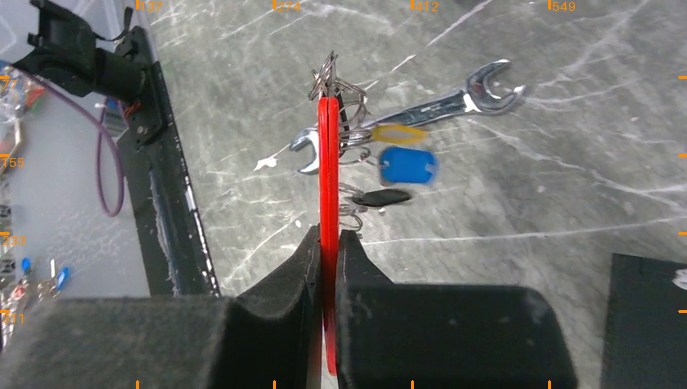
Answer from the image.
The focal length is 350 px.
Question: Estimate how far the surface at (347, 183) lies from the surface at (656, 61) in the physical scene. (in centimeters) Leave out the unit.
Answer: 25.2

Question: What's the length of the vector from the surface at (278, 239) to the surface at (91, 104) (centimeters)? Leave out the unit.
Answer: 46.6

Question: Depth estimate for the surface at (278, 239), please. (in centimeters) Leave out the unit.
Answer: 37.8

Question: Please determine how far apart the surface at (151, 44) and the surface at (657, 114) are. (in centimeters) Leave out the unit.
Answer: 62.5

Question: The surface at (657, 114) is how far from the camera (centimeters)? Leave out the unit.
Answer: 23.7

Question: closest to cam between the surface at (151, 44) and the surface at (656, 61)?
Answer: surface at (656, 61)

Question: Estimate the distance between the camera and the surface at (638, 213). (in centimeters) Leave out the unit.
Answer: 23.5

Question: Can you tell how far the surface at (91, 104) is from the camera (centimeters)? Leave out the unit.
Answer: 59.2

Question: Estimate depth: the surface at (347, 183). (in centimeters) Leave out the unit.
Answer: 34.6

